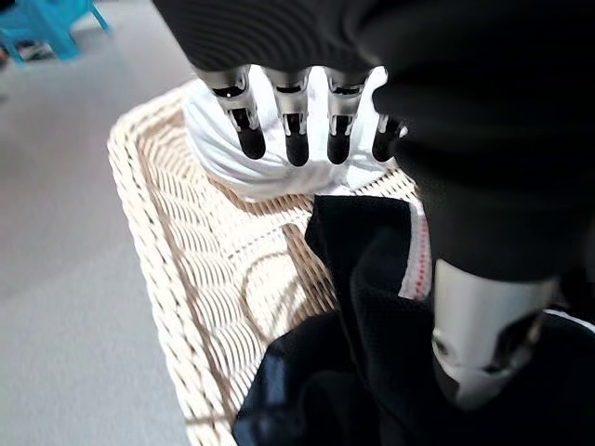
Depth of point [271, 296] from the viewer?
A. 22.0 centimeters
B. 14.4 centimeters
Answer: A
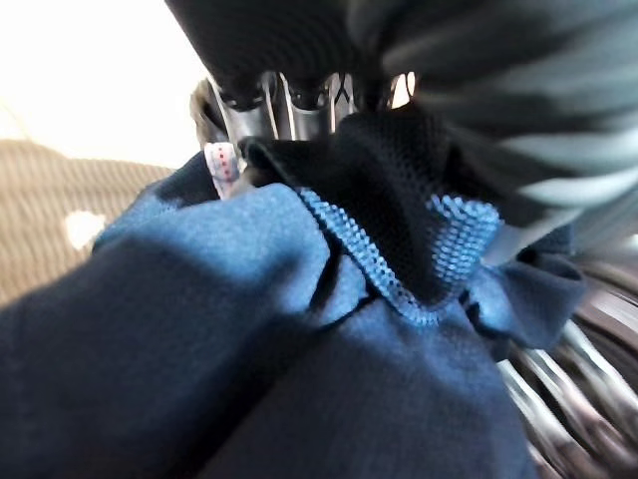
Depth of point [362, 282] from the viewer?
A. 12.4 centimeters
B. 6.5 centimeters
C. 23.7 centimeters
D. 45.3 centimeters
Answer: B
